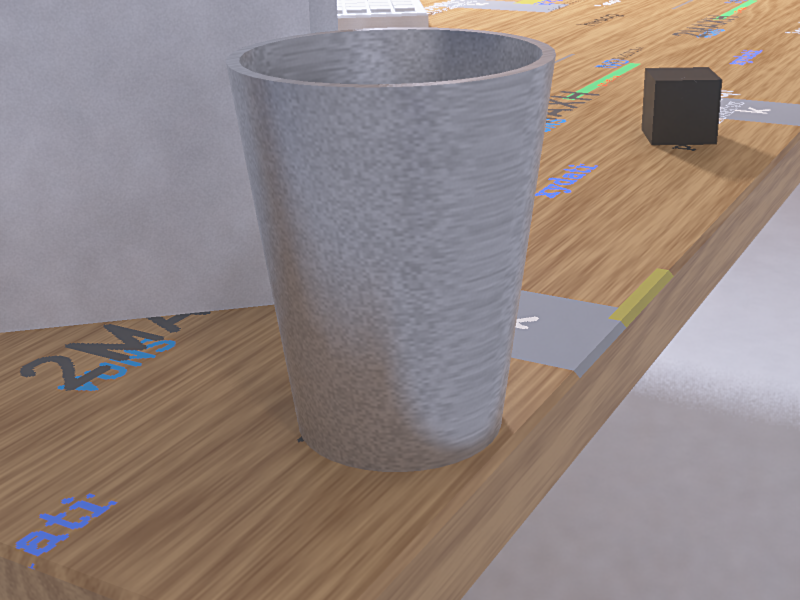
depth to point (68, 239): 356 mm
range to the cup located at (395, 228): 246 mm
which nearer point (162, 305) vs point (688, 91): point (162, 305)
point (162, 305) to the block located at (681, 106) straight line: 294 mm
point (514, 384) depth value: 320 mm
lens-to-block located at (681, 106) distance: 549 mm
point (76, 377) camera distance: 331 mm
point (8, 426) distance from viewpoint: 304 mm
